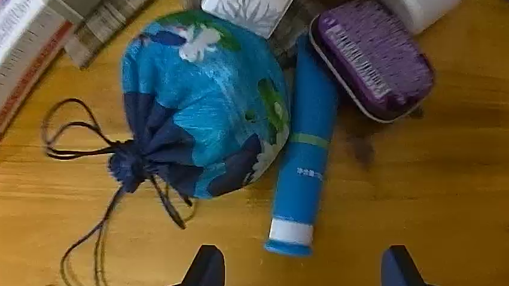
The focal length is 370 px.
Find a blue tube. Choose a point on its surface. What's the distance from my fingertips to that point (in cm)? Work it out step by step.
Where the fingertips would meet: at (296, 255), depth ≈ 13.1 cm
Blue tube: at (316, 94), depth ≈ 16.1 cm
Ahead = object depth - fingertip depth = 16.1 - 13.1 = 3.0 cm
Right of the fingertips ≈ 0.9 cm
Down from the fingertips ≈ -6.4 cm
Distance = √(ahead² + right² + down²) = √(3.0² + 0.9² + (-6.4)²) = 7.1 cm
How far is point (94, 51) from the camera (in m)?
0.17
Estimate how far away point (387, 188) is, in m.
0.17
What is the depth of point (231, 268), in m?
0.16
